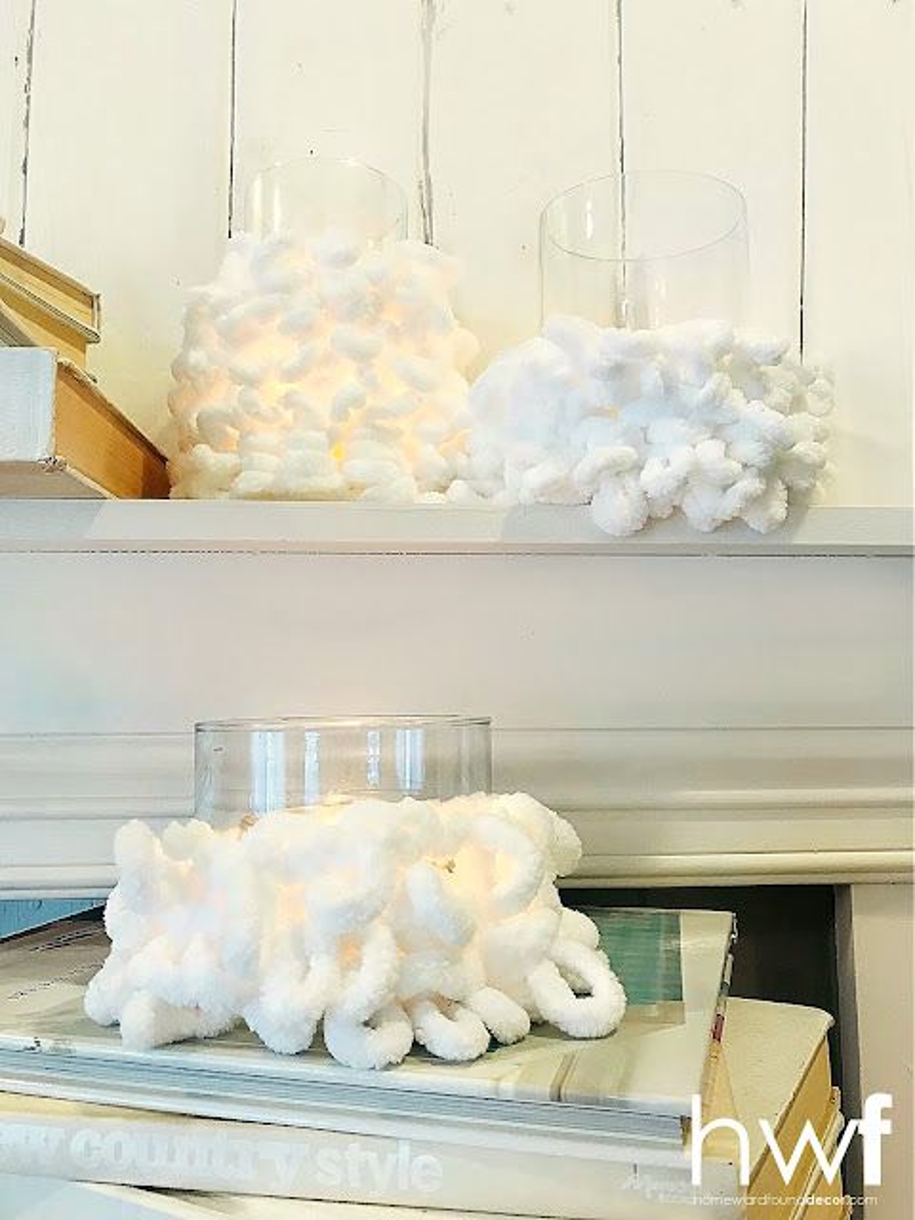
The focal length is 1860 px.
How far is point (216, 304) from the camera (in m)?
0.911
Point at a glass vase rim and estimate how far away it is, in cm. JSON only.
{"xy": [340, 721], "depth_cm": 78.3}
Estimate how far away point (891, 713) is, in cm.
90.8
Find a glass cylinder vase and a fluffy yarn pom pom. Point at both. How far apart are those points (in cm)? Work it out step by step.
Glass cylinder vase: pixel (332, 761), depth ≈ 76.9 cm
Fluffy yarn pom pom: pixel (353, 931), depth ≈ 69.1 cm
Offset across the image ≈ 5.8 cm
Depth offset = 76.9 - 69.1 = 7.8 cm
Total distance = √(offset across the image² + depth offset²) = √(5.8² + 7.8²) = 9.7 cm
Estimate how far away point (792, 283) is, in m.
1.018
